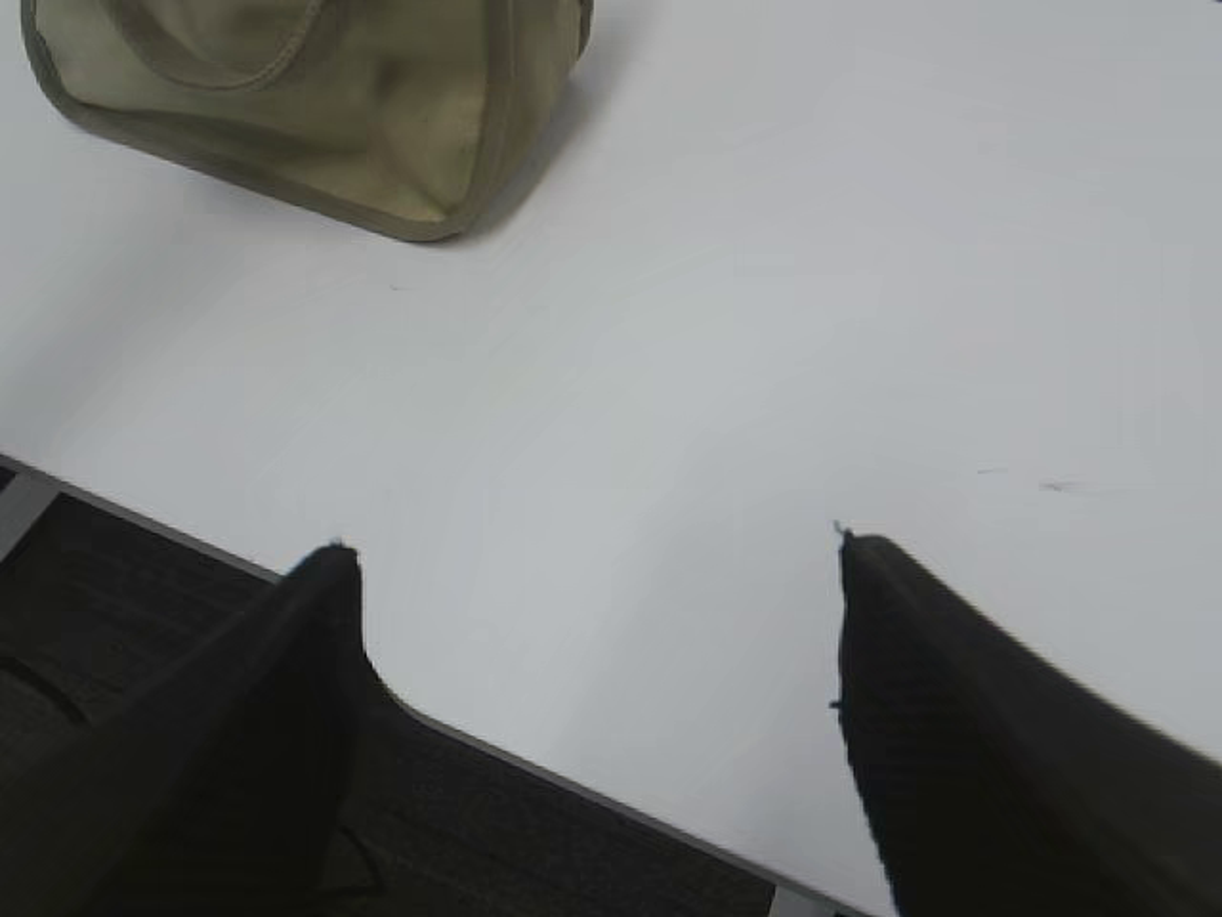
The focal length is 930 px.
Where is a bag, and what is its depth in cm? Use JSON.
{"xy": [384, 115], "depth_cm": 42.5}
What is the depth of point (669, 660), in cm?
34.6
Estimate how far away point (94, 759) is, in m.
0.075
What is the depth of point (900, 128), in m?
0.504
